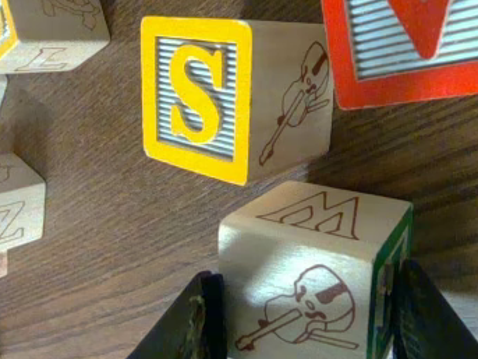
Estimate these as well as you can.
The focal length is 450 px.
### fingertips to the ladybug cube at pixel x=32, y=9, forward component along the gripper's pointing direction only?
0.065 m

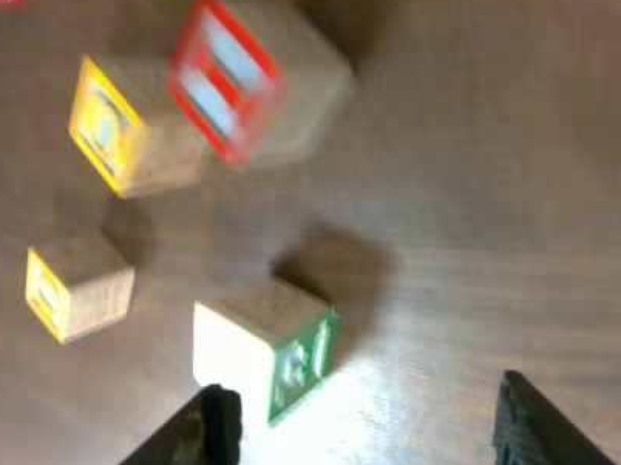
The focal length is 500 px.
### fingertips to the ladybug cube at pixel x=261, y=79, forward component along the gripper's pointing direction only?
0.046 m

